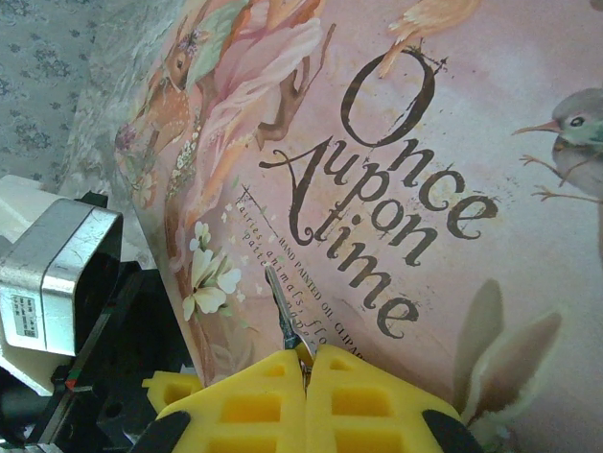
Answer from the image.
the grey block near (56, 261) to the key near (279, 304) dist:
73 millimeters.
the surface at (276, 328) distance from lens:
107 millimeters.
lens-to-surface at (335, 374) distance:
76 millimeters.
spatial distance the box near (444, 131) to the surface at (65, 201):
128 millimeters.
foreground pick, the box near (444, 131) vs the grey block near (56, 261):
The box.
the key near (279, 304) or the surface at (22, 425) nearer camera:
The key near (279, 304).
